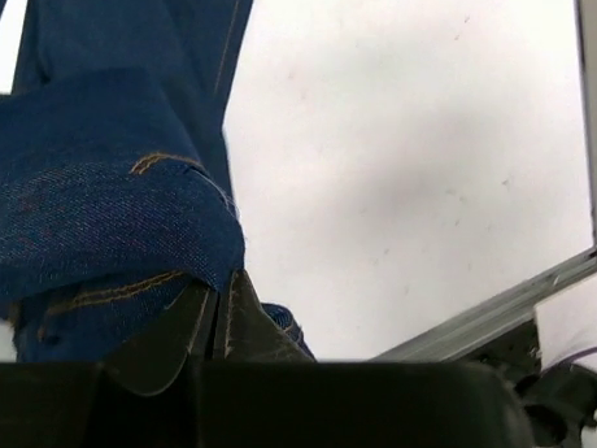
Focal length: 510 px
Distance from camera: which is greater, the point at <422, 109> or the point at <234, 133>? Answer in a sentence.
The point at <422, 109> is further.
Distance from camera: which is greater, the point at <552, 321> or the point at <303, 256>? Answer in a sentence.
The point at <552, 321> is further.
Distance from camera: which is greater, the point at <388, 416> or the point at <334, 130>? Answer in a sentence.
The point at <334, 130> is further.
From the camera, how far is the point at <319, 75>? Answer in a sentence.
The point at <319, 75> sits about 18.4 inches away.
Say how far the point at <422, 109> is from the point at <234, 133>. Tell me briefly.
Looks like 8.3 inches.
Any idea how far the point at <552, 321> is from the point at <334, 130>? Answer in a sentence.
They're about 16.0 inches apart.
